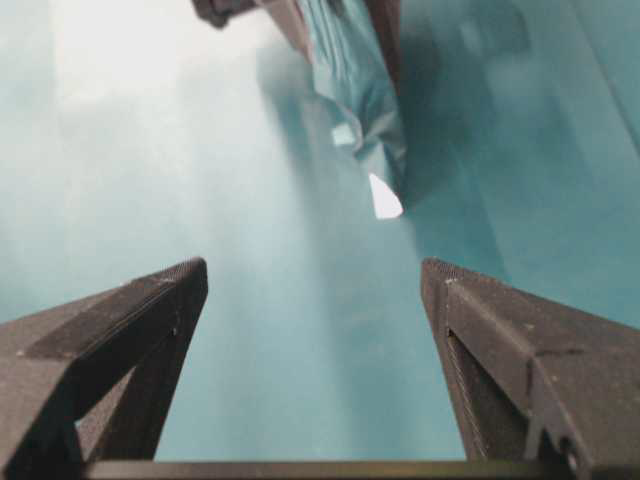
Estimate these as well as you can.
<question>How much distance separates the camera from the bag seen at [354, 89]? Report lengths in centimeters. Roughly is fine.</question>
<answer>It's 25cm away.</answer>
<question>Find the depth of pixel [170, 158]. Report lengths in centimeters. Roughly is fine.</question>
<answer>It's about 41cm away.</answer>
<question>nearer the camera? pixel [191, 289] or pixel [75, 382]</question>
<answer>I'd say pixel [75, 382].</answer>
